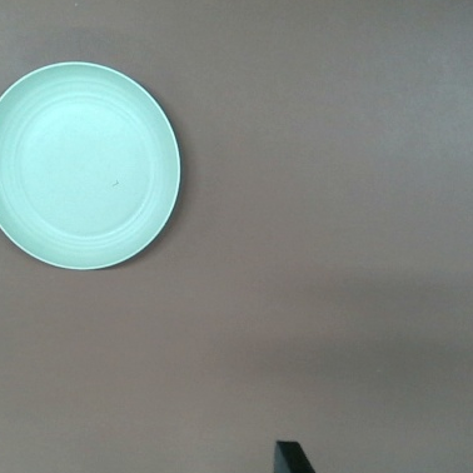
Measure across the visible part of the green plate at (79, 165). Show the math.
Real size: about 22.9 cm
Edges: (80, 63), (80, 269)
Size in pixels = 269 - 63 = 206 px
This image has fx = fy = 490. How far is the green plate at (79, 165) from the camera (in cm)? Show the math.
Distance from the camera = focal length * real size / size in pixels = 490 * 22.9 / 206 = 54.5 cm
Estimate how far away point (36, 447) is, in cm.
63.9
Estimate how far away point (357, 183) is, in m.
0.549
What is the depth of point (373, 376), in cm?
59.4
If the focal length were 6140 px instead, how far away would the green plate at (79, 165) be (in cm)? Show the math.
Distance from the camera = focal length * real size / size in pixels = 6140 * 22.9 / 206 = 682.6 cm
